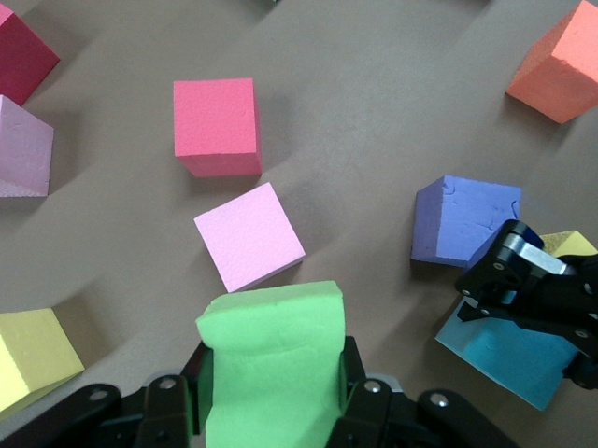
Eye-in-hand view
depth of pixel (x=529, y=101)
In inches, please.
13.3 in
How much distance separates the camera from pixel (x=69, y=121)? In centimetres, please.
32.7 cm
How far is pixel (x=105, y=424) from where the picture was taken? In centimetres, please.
10.2 cm
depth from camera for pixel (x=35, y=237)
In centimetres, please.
31.1 cm
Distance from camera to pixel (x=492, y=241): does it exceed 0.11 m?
yes
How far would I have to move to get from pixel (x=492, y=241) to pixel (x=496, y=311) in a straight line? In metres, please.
0.054 m
